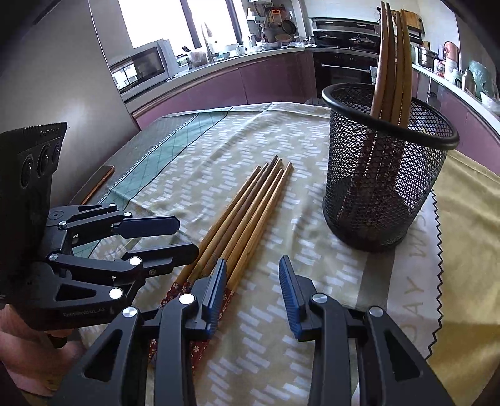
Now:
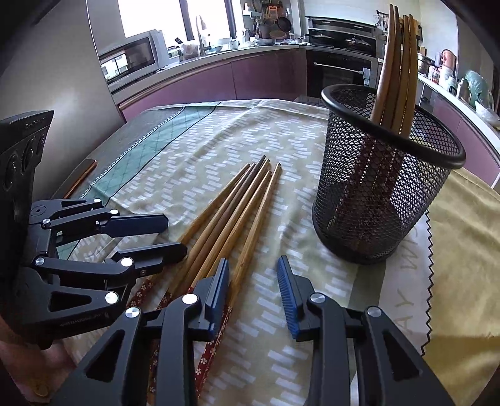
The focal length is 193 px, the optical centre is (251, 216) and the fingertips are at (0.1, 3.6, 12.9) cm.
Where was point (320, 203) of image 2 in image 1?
[329, 195]
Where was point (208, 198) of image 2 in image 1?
[225, 196]
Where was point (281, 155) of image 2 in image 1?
[292, 155]
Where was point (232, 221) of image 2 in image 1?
[247, 216]
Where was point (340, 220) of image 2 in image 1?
[348, 210]
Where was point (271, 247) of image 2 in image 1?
[285, 238]
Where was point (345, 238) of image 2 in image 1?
[354, 226]
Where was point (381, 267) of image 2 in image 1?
[390, 255]
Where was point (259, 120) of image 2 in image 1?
[270, 122]
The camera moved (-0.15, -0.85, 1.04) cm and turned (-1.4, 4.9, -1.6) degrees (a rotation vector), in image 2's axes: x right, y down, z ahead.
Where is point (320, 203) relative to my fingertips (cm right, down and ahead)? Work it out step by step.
Same point in image 1: (329, 195)
Lens distortion: too large to triangulate
Depth by eye: about 12.7 cm
Right of the camera: about 4.8 cm
Down from the camera: about -0.9 cm
Offset = (right, down, depth) - fingertips = (4.8, -0.9, 12.7) - (0.1, 3.6, 12.9) = (4.7, -4.5, -0.2) cm
Between the fingers? no
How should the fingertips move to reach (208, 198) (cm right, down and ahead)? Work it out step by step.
Same point in image 1: (225, 196)
Lens distortion: small
Without the rotation = (225, 196) rotated by (1.4, -4.9, 1.6) degrees = (209, 190)
Disparity in y = 190 - 198 = -8 px, too small to triangulate
Depth by eye: about 17.7 cm
Right of the camera = (x - centre x) * depth / focal length = (208 - 251) * 17.7 / 193 = -3.9 cm
Down from the camera = (y - centre y) * depth / focal length = (198 - 216) * 17.7 / 193 = -1.7 cm
Offset = (right, down, depth) - fingertips = (-3.9, -1.7, 17.7) - (0.1, 3.6, 12.9) = (-4.0, -5.3, 4.8) cm
Between the fingers? no
